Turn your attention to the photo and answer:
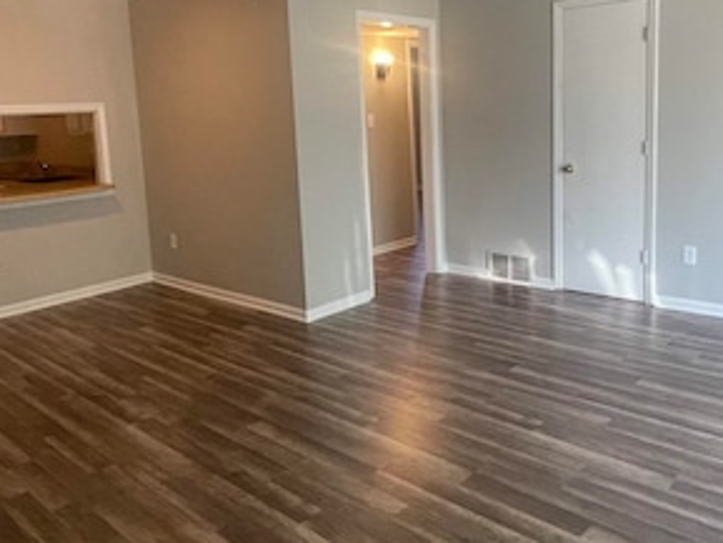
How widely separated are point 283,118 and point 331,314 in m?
1.44

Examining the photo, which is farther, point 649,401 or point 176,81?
point 176,81

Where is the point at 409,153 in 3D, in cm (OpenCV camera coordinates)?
(54, -130, 688)

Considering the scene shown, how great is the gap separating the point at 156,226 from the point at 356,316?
2307mm

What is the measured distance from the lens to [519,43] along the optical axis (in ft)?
16.0

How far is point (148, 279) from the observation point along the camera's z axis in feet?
20.1

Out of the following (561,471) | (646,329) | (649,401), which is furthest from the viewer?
(646,329)

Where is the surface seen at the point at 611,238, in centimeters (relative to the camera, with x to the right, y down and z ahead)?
(188, -26, 470)

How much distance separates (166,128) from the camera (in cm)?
550

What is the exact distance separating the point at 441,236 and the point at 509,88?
147 cm

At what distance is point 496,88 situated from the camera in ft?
16.7

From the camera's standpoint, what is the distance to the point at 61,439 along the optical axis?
3.22m

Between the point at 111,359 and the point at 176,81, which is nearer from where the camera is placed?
the point at 111,359

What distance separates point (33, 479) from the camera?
9.47 feet

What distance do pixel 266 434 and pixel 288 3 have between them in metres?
2.73

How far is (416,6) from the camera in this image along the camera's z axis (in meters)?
5.08

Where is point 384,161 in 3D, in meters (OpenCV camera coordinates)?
(0.26, -1.16, 6.59)

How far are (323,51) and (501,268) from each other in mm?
2342

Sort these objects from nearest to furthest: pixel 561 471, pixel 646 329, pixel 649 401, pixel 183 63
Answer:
1. pixel 561 471
2. pixel 649 401
3. pixel 646 329
4. pixel 183 63

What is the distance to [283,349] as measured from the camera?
4188mm

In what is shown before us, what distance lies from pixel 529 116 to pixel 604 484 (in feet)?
10.5

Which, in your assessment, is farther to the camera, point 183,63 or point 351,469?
point 183,63

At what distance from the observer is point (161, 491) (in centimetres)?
272
